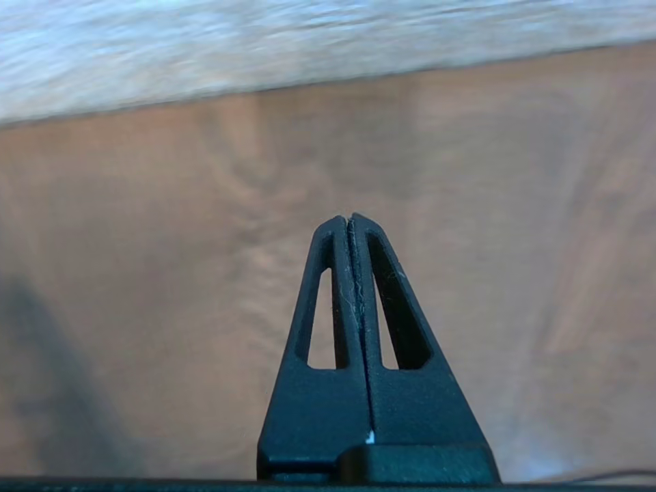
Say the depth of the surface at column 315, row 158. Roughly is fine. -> roughly 27 centimeters
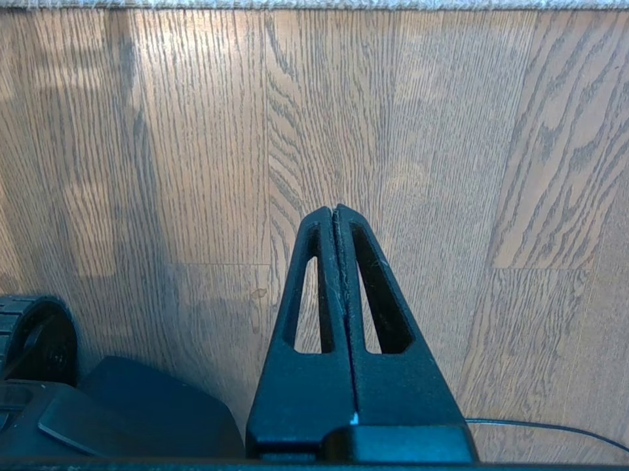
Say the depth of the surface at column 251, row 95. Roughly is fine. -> roughly 42 centimeters
